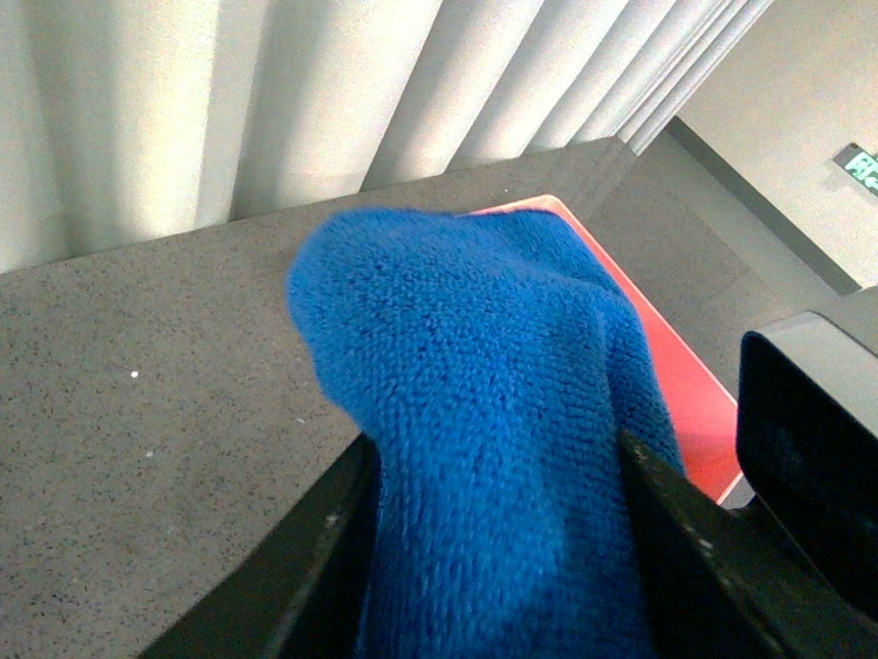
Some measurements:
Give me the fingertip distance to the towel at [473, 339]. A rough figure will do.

about 2 cm

